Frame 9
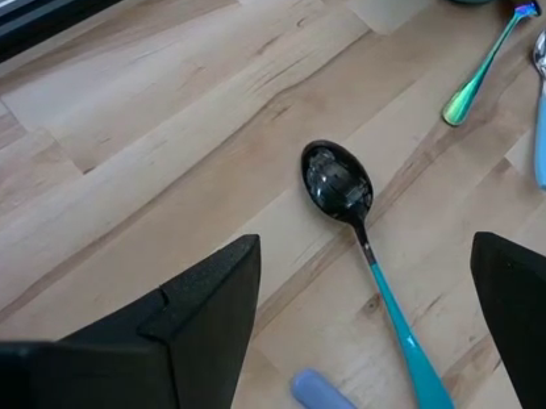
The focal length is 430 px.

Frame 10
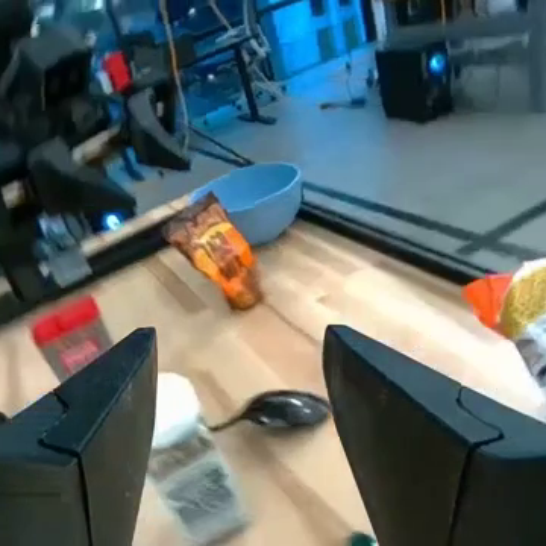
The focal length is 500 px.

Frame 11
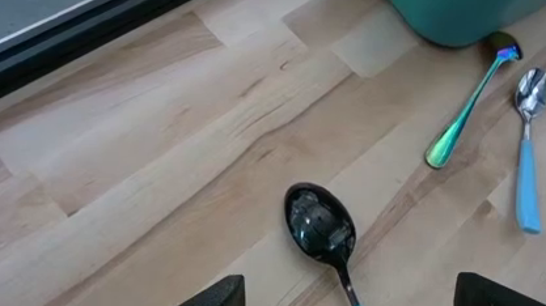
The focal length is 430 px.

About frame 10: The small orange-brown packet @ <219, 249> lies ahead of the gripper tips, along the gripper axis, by 15.5 in.
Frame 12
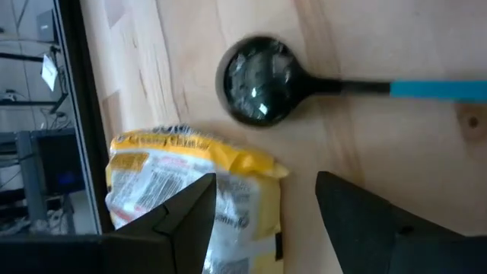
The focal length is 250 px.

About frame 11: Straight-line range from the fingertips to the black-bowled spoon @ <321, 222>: 6.6 in.
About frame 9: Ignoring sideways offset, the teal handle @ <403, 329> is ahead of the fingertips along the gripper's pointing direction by 4.5 in.
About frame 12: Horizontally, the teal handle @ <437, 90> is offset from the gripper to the right.
